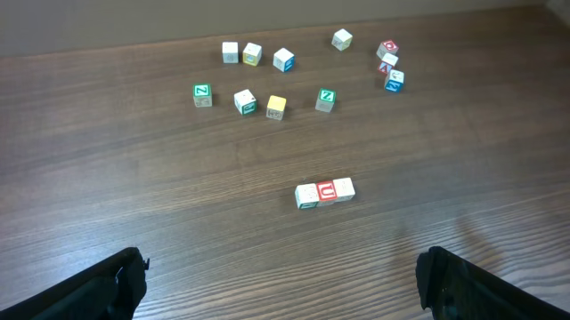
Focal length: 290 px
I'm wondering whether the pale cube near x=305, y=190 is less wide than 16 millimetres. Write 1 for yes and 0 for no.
0
